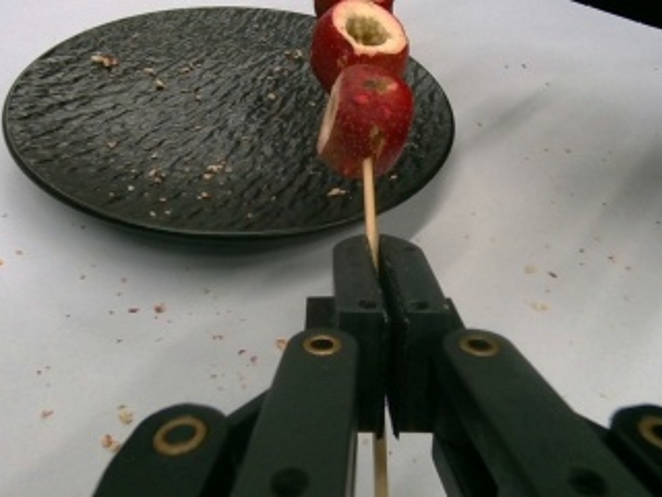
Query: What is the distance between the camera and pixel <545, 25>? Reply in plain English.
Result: Approximately 389 mm.
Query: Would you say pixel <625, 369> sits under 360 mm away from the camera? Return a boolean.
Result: True
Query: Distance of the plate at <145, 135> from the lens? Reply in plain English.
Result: Somewhere near 207 mm.
